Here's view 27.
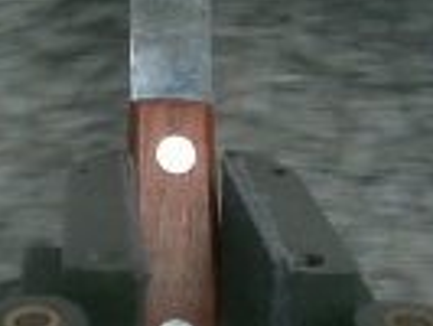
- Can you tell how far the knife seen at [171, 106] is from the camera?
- 10.0cm
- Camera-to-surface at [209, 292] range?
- 9.4cm
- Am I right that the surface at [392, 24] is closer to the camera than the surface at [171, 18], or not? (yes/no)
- no
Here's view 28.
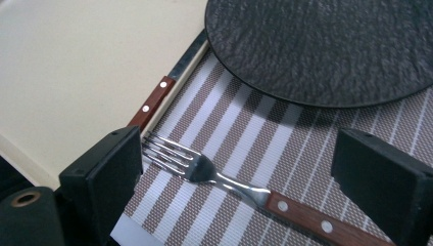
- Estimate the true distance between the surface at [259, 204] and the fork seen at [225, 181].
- 3.0cm
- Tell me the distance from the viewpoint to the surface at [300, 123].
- 17.5cm
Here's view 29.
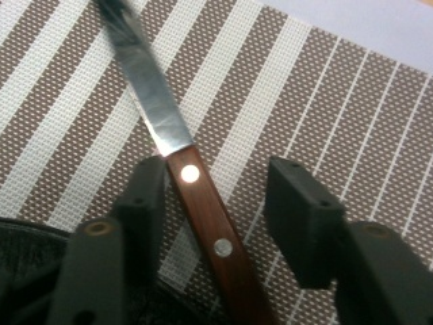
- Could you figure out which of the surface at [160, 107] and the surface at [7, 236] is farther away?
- the surface at [160, 107]
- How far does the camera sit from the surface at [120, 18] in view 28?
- 27.3cm
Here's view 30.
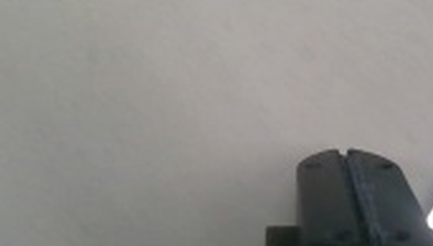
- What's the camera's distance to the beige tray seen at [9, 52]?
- 13.2cm
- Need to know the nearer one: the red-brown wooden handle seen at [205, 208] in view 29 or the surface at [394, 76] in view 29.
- the red-brown wooden handle seen at [205, 208] in view 29
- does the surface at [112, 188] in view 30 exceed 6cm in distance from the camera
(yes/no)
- yes
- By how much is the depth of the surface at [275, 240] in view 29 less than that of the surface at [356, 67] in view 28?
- 7.9cm
